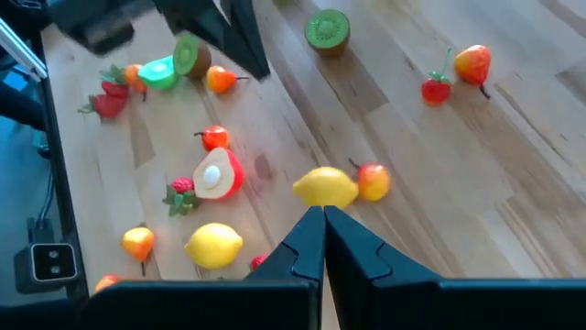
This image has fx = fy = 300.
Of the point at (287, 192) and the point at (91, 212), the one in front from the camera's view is the point at (287, 192).
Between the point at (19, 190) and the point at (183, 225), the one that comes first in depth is the point at (183, 225).
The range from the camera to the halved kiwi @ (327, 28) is 31.7 cm.
